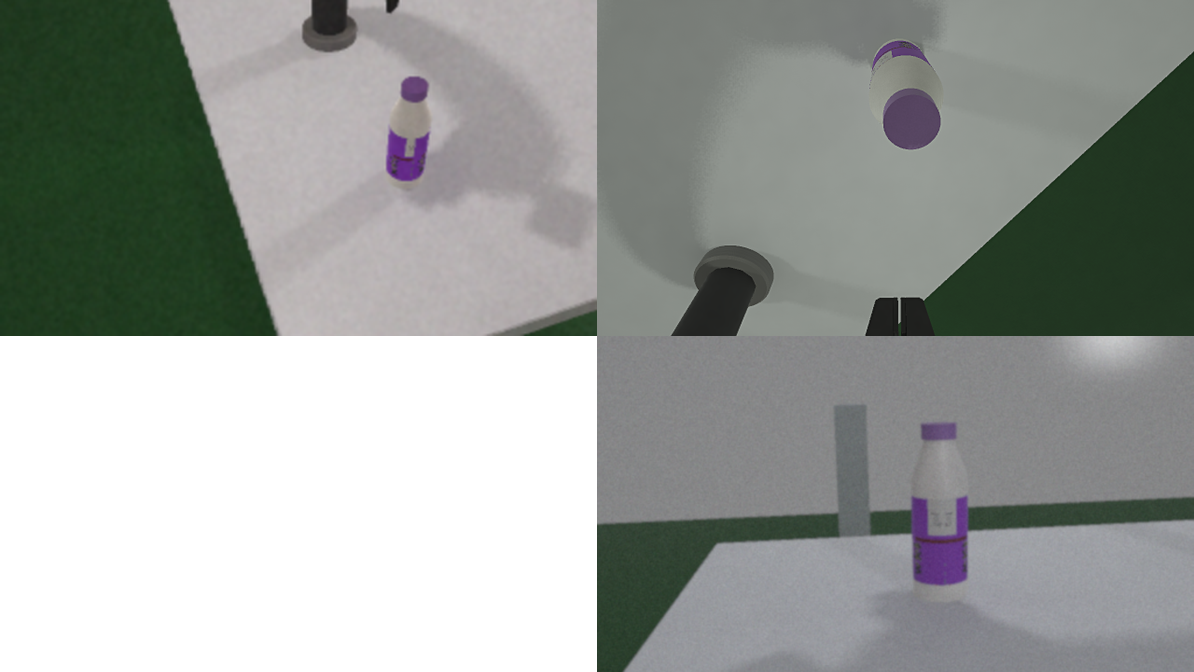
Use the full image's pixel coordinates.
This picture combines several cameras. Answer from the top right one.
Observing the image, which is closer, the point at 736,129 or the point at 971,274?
the point at 736,129

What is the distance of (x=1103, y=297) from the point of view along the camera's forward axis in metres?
1.775

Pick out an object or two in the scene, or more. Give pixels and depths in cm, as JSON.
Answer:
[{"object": "bottle", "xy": [909, 104], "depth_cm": 16.3}]

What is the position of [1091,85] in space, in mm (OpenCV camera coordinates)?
(190, -80, 314)

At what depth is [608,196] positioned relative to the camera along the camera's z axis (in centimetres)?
35.4

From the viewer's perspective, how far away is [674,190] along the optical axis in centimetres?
35.3

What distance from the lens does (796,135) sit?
1.075ft

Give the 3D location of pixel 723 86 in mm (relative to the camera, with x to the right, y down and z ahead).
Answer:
(-161, -76, 302)

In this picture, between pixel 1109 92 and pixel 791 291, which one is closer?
pixel 1109 92

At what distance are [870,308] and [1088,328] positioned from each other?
1991 mm

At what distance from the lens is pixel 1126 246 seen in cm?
159.9

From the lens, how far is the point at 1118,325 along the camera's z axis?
6.206ft

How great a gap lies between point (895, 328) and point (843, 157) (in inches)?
9.81

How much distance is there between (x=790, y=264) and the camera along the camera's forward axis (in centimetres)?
41.0

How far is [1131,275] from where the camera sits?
5.567ft

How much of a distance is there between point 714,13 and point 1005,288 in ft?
5.868

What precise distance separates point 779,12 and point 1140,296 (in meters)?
2.244

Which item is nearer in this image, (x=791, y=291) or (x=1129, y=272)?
(x=791, y=291)
